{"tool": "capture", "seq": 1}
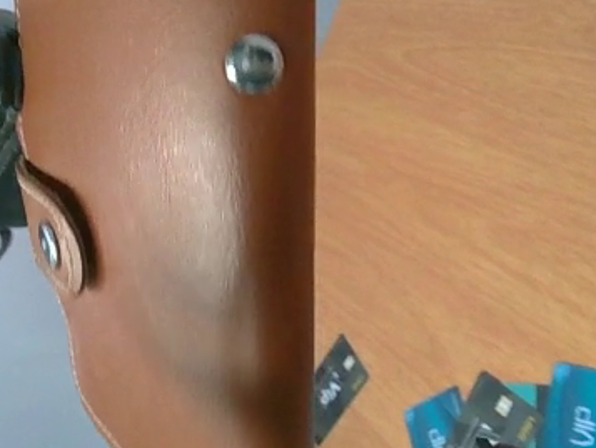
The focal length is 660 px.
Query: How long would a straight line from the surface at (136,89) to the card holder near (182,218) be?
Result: Approximately 0.8 inches
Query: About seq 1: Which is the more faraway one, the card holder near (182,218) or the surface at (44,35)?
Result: The surface at (44,35)
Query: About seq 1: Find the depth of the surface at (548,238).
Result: Approximately 17.0 inches
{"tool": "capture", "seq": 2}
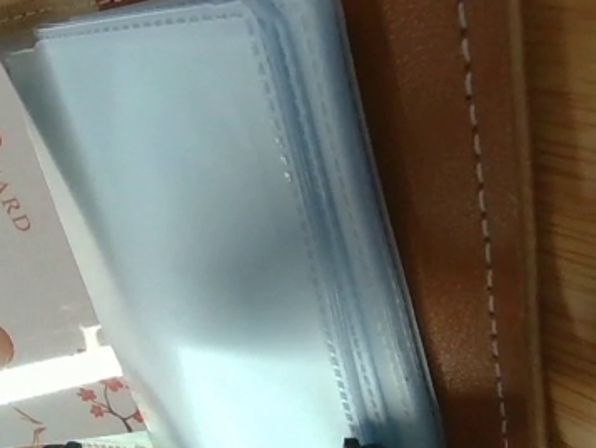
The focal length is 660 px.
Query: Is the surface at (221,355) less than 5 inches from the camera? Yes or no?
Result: Yes
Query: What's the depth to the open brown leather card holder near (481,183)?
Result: Approximately 2.8 inches
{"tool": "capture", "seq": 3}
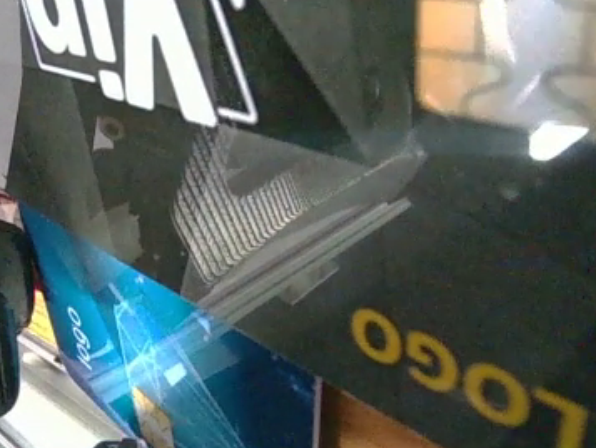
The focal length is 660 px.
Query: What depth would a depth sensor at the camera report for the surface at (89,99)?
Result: Approximately 2.3 inches
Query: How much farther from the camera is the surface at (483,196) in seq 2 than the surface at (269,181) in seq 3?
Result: 1.0 inches
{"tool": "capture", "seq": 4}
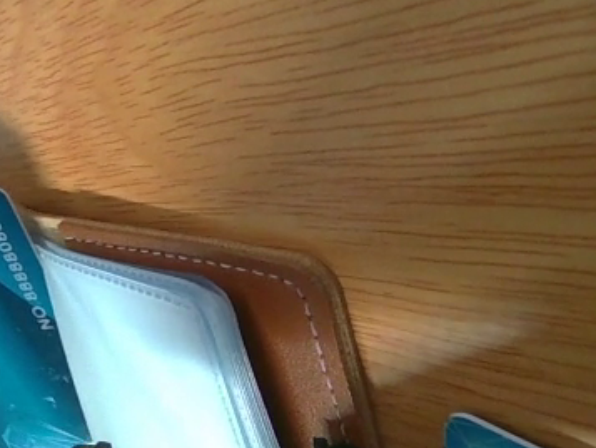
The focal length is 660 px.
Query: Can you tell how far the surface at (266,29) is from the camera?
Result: Approximately 2.6 inches
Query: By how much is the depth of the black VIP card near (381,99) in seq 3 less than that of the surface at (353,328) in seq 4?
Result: 1.8 inches
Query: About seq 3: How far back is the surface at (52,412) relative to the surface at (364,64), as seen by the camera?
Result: Approximately 3.8 inches
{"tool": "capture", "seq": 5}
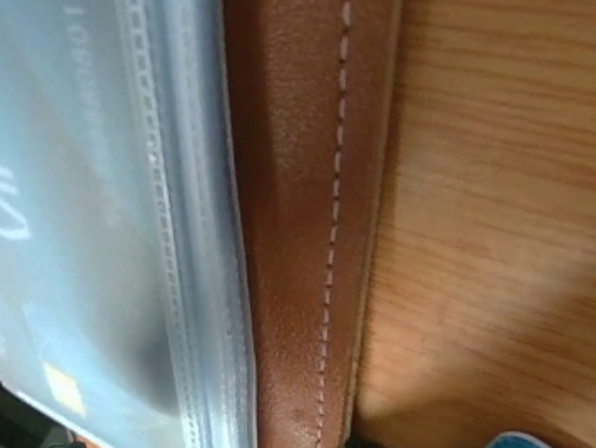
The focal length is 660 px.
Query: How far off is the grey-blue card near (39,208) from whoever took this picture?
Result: Approximately 3.4 inches
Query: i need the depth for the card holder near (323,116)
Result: Approximately 2.5 inches
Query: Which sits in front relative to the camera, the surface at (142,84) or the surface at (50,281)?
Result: The surface at (142,84)
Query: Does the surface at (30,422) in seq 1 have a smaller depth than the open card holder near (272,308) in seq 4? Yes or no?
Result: No
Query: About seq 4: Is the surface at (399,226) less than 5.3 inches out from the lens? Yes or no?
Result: Yes
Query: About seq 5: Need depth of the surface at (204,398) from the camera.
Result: Approximately 3.6 inches
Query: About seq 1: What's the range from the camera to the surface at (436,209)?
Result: Approximately 20.3 inches
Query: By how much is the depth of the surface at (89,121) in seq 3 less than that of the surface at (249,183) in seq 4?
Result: 0.8 inches
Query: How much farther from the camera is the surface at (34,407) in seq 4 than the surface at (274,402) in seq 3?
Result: 3.0 inches
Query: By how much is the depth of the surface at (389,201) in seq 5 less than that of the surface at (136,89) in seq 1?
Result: 0.8 inches
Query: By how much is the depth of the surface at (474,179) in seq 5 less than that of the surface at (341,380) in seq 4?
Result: 0.8 inches
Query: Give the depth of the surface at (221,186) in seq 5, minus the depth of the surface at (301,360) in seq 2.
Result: -0.8 inches
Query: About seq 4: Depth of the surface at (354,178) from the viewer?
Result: Approximately 2.7 inches
